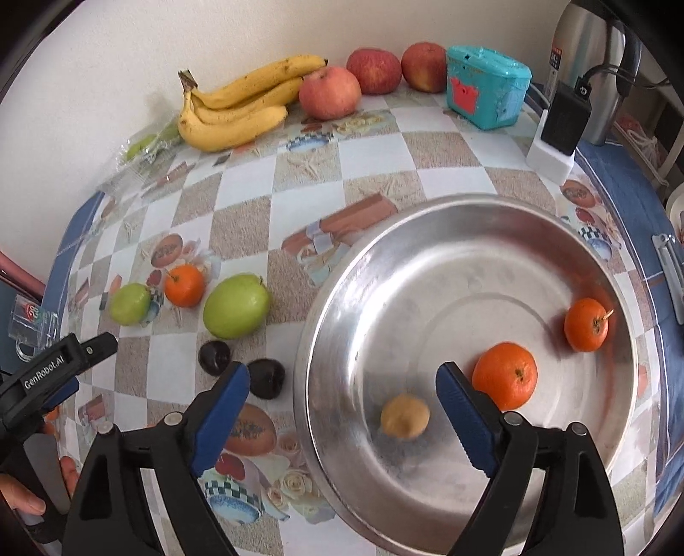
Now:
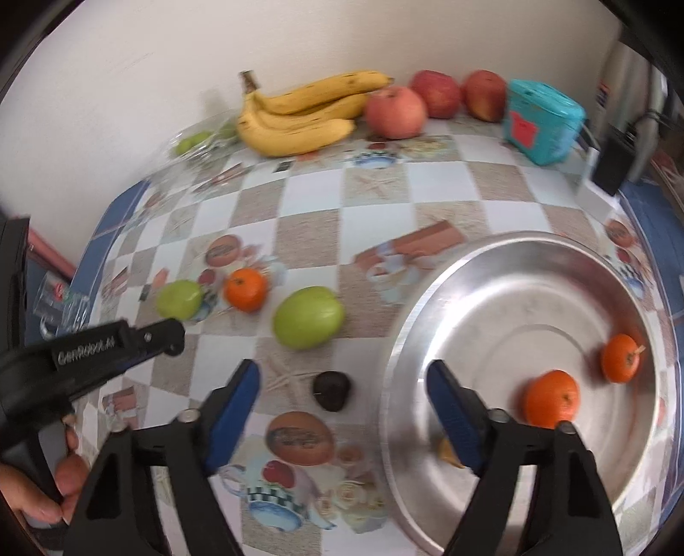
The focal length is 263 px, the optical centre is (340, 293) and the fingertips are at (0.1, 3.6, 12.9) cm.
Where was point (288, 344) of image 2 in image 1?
[219, 335]
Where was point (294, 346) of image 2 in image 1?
[225, 336]
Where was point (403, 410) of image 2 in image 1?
[333, 395]
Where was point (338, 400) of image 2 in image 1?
[273, 387]
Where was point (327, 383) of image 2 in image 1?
[262, 371]
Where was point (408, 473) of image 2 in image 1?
[344, 462]
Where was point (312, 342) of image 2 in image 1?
[242, 331]
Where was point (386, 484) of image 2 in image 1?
[324, 475]
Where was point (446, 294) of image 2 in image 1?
[372, 268]
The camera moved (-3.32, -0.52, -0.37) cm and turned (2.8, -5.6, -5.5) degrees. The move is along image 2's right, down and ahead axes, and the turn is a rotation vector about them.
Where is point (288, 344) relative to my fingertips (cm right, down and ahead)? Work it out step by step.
Match in image 1: (219, 335)
Lens distortion: too large to triangulate
Estimated depth ≈ 17.3 cm
Right of the camera = (x − centre x) × depth / focal length = (288 − 340) × 17.3 / 263 = -3.4 cm
Down from the camera = (y − centre y) × depth / focal length = (344 − 293) × 17.3 / 263 = 3.4 cm
Offset = (right, down, depth) − fingertips = (-3.4, 3.4, 17.3) − (0.1, 3.6, 12.9) = (-3.5, -0.2, 4.4) cm
Would the fingertips close on that exact spot? no
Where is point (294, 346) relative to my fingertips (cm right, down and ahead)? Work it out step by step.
Match in image 1: (225, 336)
Lens distortion: too large to triangulate
Estimated depth ≈ 17.2 cm
Right of the camera = (x − centre x) × depth / focal length = (294 − 340) × 17.2 / 263 = -3.0 cm
Down from the camera = (y − centre y) × depth / focal length = (346 − 293) × 17.2 / 263 = 3.5 cm
Offset = (right, down, depth) − fingertips = (-3.0, 3.5, 17.2) − (0.1, 3.6, 12.9) = (-3.1, -0.1, 4.3) cm
Would the fingertips close on that exact spot? no
